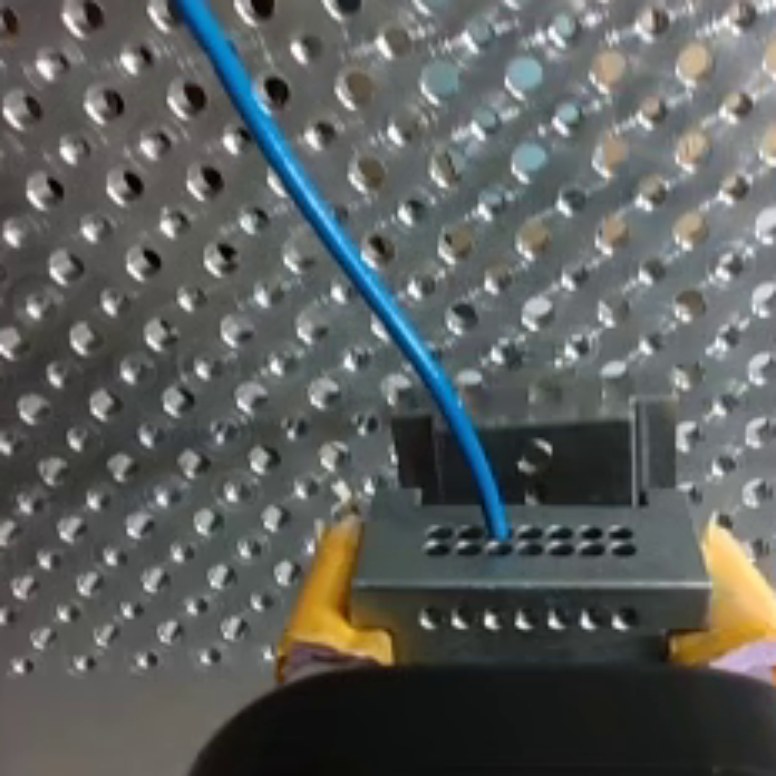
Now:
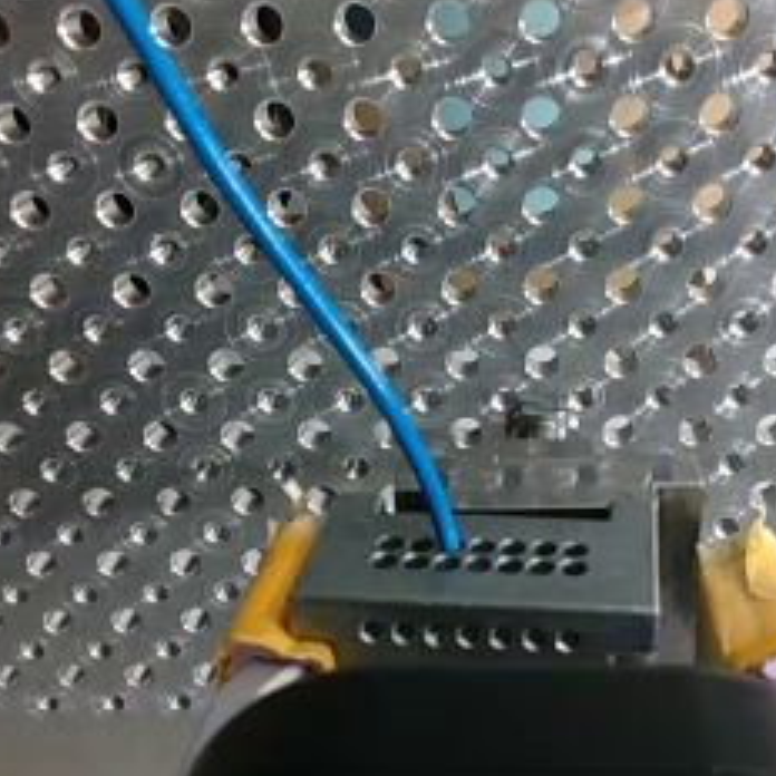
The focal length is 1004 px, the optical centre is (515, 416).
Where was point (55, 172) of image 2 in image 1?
[66, 153]
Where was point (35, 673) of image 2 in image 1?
[71, 635]
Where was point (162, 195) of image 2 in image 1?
[168, 171]
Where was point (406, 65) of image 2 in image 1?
[393, 34]
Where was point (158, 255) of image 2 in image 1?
[168, 228]
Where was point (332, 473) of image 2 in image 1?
[343, 430]
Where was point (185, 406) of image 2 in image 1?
[200, 372]
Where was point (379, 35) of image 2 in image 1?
[366, 7]
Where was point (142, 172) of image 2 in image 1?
[148, 149]
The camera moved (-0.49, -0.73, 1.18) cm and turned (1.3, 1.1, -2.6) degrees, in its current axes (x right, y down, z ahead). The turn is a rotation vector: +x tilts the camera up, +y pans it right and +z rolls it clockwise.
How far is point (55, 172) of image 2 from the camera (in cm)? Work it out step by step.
Match in image 1: (66, 153)
Lens distortion: small
Corrected for the turn = (66, 153) rotated by (-1.3, -1.1, 2.6) degrees = (57, 154)
Shift in y = 154 - 172 = -18 px
Pixels from centre = 154 - 416 = -262 px
Depth = (focal length * move down - pixels from centre * move ahead) / shift = (1004 * (-0.73) - (-262) * 1.18) / (-18) = (-732.92 - (-309.16)) / (-18) = -423.76 / (-18) = 23.5 cm
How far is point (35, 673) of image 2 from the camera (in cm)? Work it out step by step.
Match in image 1: (71, 635)
Lens distortion: small
Corrected for the turn = (71, 635) rotated by (-1.3, -1.1, 2.6) degrees = (35, 640)
Shift in y = 640 - 673 = -33 px
Pixels from centre = 640 - 416 = 224 px
Depth = (focal length * move down - pixels from centre * move ahead) / shift = (1004 * (-0.73) - 224 * 1.18) / (-33) = (-732.92 - 264.32) / (-33) = -997.24 / (-33) = 30.2 cm
